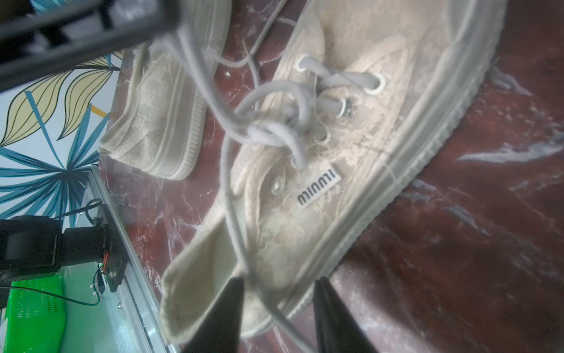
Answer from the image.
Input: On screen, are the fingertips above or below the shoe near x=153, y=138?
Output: below
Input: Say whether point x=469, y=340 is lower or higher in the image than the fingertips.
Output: lower
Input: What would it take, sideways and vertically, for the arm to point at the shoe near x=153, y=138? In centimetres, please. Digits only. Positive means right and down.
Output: [-13.2, -2.5]
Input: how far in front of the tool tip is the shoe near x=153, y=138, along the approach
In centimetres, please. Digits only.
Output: 13.9
